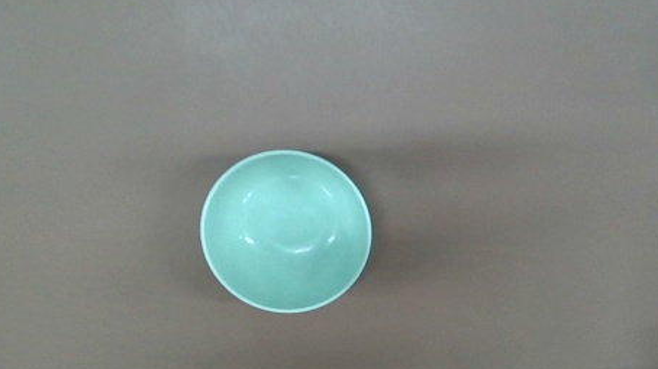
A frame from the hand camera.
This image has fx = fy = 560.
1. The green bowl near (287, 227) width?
14.0 centimetres
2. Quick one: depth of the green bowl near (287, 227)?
49.3 centimetres
